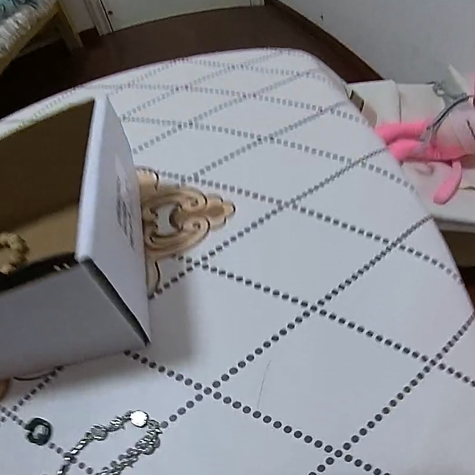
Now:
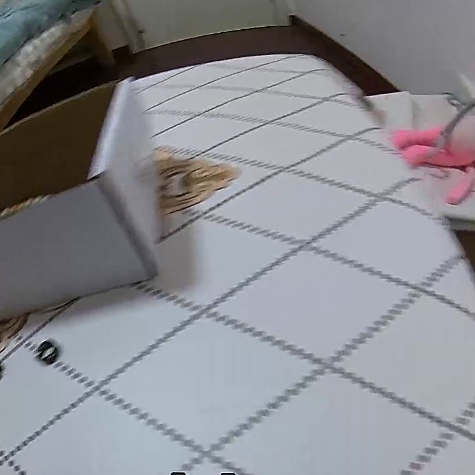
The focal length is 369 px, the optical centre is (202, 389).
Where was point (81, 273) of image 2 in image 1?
[66, 347]
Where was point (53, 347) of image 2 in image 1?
[44, 425]
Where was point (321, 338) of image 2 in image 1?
[331, 424]
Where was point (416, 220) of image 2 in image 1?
[429, 273]
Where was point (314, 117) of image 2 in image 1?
[313, 134]
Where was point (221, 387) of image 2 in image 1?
out of view
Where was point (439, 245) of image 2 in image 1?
[453, 306]
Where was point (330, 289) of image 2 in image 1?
[341, 365]
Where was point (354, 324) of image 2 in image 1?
[365, 406]
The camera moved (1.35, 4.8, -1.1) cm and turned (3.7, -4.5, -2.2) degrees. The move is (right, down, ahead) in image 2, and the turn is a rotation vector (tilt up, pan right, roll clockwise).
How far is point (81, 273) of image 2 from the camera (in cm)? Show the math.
Same point in image 1: (66, 347)
Lens distortion: too large to triangulate
Depth by eye ≈ 17.3 cm
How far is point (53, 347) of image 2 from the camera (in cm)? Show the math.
Same point in image 1: (44, 425)
Lens distortion: too large to triangulate
Depth by eye ≈ 18.2 cm
